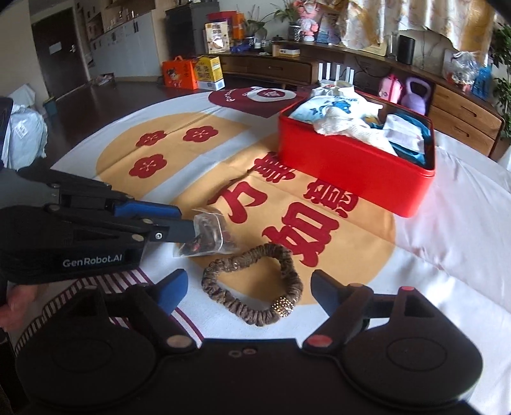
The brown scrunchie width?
around 2.5 in
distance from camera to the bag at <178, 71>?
around 76.9 in
